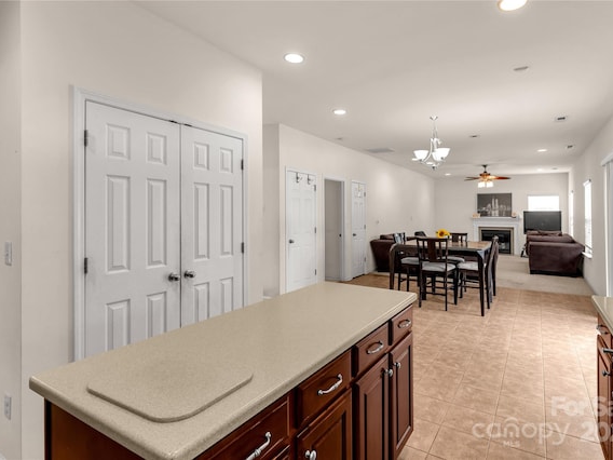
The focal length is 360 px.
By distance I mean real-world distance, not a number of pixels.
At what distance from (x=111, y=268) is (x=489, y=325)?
4.04m

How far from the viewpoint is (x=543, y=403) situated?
2.50 metres

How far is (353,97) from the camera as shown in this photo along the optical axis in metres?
4.08

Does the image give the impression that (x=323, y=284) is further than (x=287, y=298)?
Yes

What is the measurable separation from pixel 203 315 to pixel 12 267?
4.02 feet

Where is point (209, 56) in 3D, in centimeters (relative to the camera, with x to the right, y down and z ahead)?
(-75, -135, 282)

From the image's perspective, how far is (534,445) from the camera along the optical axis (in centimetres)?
207

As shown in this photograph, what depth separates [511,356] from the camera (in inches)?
131

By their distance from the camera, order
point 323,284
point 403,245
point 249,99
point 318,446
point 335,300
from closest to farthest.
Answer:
1. point 318,446
2. point 335,300
3. point 323,284
4. point 249,99
5. point 403,245

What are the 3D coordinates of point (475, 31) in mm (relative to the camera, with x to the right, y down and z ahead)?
(1238, -1449, 2592)

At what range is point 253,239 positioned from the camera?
322cm

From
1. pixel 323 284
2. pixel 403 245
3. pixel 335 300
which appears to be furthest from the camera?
pixel 403 245

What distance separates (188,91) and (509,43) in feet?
8.17

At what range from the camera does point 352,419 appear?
1378mm

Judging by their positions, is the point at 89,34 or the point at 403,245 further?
the point at 403,245

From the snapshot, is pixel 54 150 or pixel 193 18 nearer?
pixel 54 150

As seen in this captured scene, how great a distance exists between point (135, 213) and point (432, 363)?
8.96 ft

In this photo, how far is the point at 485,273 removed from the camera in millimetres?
4817

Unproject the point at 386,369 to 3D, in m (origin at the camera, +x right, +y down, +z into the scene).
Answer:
(0.37, 0.64, 1.63)

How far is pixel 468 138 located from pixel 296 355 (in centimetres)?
610

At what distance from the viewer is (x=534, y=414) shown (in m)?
2.37

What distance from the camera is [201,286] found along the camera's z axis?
2.76m

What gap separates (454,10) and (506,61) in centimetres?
107
